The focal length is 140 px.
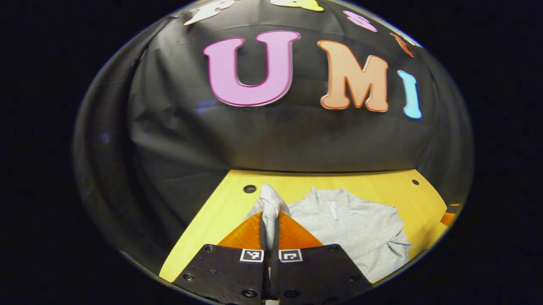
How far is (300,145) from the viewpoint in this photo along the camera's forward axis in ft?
1.629

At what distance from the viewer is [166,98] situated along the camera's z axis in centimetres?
36.9

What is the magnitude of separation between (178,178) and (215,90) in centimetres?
47.7

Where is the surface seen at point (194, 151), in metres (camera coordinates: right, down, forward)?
(-0.320, -0.014, 0.504)

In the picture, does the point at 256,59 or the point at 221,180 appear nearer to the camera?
the point at 256,59

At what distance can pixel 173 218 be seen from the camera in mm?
572

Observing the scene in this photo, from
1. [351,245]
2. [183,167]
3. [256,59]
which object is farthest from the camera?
[183,167]

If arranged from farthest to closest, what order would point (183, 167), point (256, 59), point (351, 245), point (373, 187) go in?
point (183, 167) → point (373, 187) → point (256, 59) → point (351, 245)

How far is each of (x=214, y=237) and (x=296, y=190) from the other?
32.6cm

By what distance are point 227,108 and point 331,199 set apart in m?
0.489

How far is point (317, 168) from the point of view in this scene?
0.541m

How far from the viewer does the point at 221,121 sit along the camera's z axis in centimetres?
44.4

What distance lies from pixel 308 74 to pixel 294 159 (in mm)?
363

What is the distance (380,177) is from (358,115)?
35.0 centimetres

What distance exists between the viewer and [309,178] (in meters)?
0.538

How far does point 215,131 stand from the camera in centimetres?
46.2

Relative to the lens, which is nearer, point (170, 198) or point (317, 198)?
point (317, 198)

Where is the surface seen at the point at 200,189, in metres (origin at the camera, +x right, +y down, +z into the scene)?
(-0.348, 0.200, 0.584)

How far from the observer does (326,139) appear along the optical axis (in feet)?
1.580

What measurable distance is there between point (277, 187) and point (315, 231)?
0.247m

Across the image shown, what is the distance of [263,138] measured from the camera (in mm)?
485

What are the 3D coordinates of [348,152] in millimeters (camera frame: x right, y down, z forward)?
(327, -8, 505)

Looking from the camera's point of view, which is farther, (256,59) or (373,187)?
(373,187)
